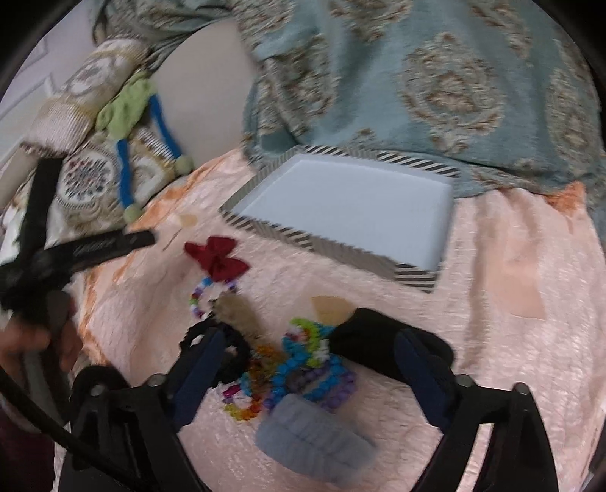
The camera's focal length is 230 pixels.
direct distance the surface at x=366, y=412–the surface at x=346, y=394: 0.9in
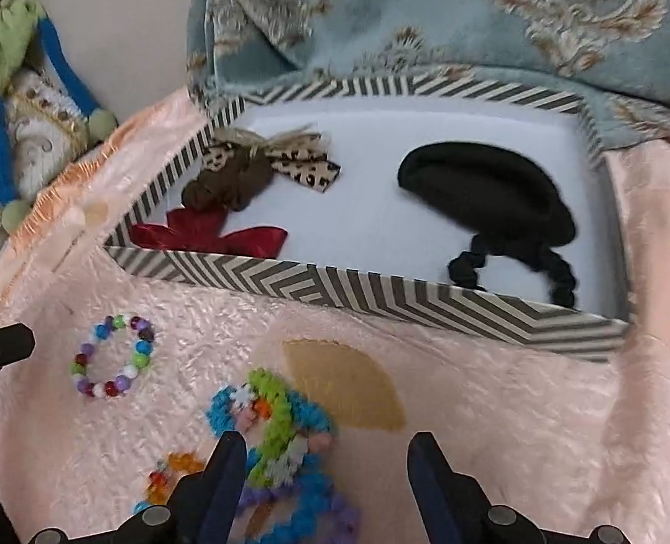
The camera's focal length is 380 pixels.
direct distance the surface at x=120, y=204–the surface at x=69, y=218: 4.0in
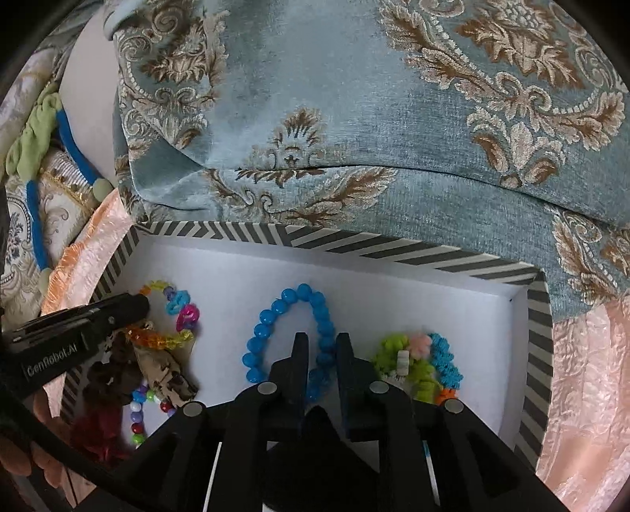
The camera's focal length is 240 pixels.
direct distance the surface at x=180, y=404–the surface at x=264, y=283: 3.9in
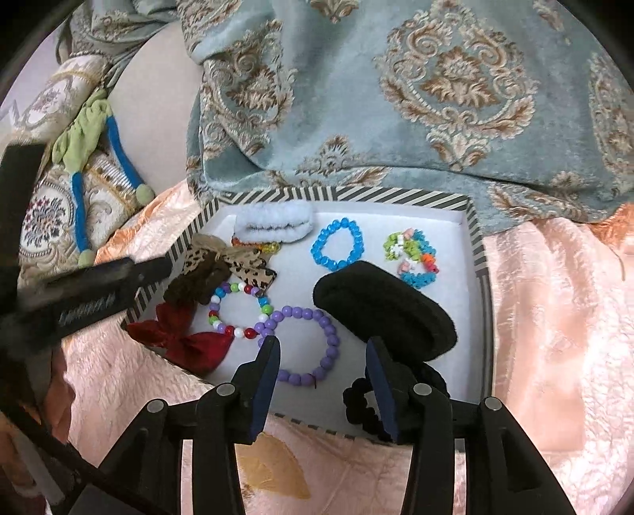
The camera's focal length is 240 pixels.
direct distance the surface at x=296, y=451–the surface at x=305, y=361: 2.7in
